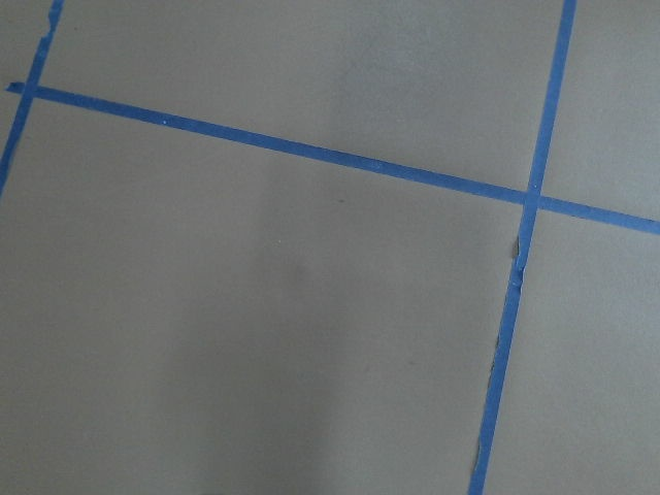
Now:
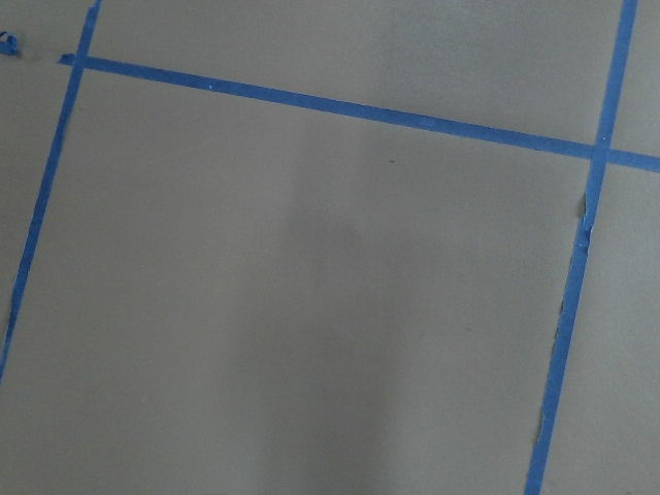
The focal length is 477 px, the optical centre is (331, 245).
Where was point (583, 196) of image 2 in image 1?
[516, 238]
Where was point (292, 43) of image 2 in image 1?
[247, 84]
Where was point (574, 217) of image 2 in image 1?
[509, 257]
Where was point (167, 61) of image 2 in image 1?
[121, 94]
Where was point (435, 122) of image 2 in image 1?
[382, 165]
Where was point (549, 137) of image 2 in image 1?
[486, 183]
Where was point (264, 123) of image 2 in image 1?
[218, 159]
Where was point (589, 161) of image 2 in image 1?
[522, 206]
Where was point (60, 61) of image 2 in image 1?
[9, 89]
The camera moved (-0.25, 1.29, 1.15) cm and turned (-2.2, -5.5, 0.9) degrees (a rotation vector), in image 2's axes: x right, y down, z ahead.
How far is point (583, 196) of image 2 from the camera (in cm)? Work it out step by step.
In image 1: (516, 238)
Lens distortion: small
Corrected for the turn = (516, 238) rotated by (2.2, 5.5, -0.9) degrees = (571, 216)
Parallax in y = 216 - 196 = 20 px
Pixels from centre = 216 - 245 = -29 px
Depth = (focal length · move down - pixels from centre · move ahead) / parallax = (477 · 1.29 - (-29) · 1.15) / 20 = (615.33 - (-33.35)) / 20 = 648.68 / 20 = 32.4 cm
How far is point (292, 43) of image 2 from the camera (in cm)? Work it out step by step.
In image 1: (247, 84)
Lens distortion: small
Corrected for the turn = (247, 84) rotated by (2.2, 5.5, -0.9) degrees = (290, 66)
Parallax in y = 66 - 43 = 23 px
Pixels from centre = 66 - 245 = -179 px
Depth = (focal length · move down - pixels from centre · move ahead) / parallax = (477 · 1.29 - (-179) · 1.15) / 23 = (615.33 - (-205.85)) / 23 = 821.18 / 23 = 35.7 cm
